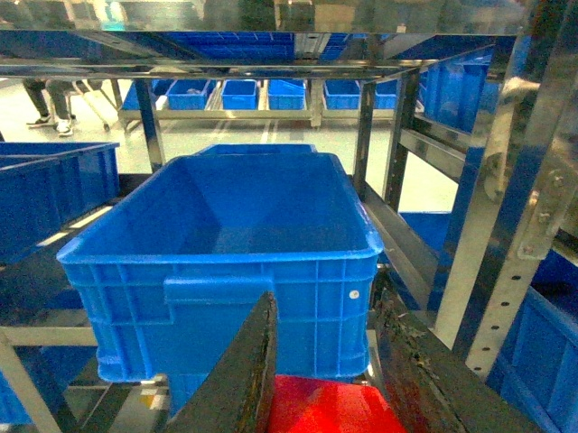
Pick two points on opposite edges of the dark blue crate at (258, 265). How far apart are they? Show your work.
Real size ≈ 30.2 cm
Opposite edges: (65, 269), (375, 264)
Size in the image = √((375 - 65)² + (269 - 264)²) = 310 px
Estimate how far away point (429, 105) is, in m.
1.10
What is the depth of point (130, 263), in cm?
34.1
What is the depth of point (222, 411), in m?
0.06
